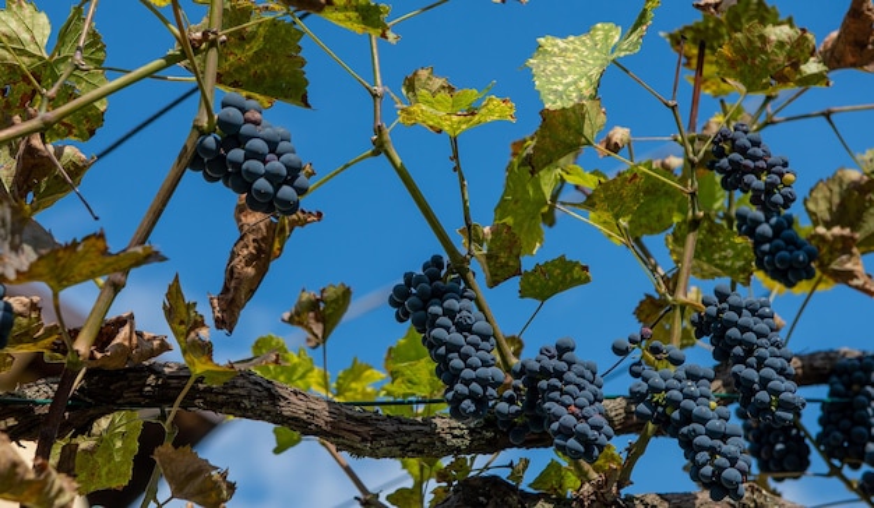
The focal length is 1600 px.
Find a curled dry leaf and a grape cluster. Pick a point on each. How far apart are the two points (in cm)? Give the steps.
Curled dry leaf: at (252, 260), depth ≈ 145.3 cm
Grape cluster: at (451, 337), depth ≈ 140.9 cm
Offset across the image ≈ 19.3 cm
Depth offset = 145.3 - 140.9 = 4.4 cm
Straight-line distance = √(offset across the image² + depth offset²) = √(19.3² + 4.4²) = 19.8 cm
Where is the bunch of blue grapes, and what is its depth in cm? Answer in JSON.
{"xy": [687, 415], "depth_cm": 143.7}
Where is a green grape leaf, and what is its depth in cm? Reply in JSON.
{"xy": [83, 263], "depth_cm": 113.7}
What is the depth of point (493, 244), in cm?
152.0
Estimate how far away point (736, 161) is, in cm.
162.0
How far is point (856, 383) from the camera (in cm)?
186.2
